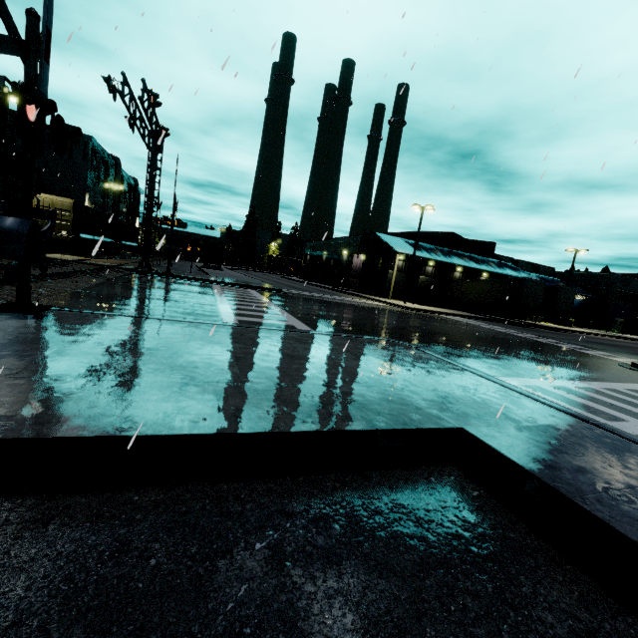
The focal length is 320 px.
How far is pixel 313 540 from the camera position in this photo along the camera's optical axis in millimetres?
2471

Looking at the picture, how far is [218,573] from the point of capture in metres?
2.09

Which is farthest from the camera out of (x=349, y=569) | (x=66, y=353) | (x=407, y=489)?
(x=66, y=353)

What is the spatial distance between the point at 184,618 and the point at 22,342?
14.5ft

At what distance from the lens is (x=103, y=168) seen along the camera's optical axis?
54219 millimetres

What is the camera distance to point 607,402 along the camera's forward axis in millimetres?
7363

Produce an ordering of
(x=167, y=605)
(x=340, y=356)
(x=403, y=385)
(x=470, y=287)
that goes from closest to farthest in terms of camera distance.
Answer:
1. (x=167, y=605)
2. (x=403, y=385)
3. (x=340, y=356)
4. (x=470, y=287)

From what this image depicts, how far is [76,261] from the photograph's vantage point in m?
19.4

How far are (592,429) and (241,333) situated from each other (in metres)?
6.33

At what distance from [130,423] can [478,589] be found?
3.05m

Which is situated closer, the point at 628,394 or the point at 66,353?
the point at 66,353

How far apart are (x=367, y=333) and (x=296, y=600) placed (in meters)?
9.92

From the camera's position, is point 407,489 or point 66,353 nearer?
point 407,489

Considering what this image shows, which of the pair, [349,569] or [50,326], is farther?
[50,326]

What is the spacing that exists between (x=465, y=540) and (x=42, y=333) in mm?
6136

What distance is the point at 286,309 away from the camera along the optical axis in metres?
14.8

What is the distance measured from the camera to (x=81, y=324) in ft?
18.8

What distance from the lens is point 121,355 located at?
450cm

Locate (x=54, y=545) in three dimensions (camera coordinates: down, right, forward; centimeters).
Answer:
(149, -174, 210)

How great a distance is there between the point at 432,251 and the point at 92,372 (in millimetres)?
41416

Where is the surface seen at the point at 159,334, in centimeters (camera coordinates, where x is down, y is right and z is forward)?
(29, -297, 592)

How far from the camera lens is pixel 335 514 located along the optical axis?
278cm

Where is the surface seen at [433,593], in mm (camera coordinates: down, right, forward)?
(1890, 786, 2195)
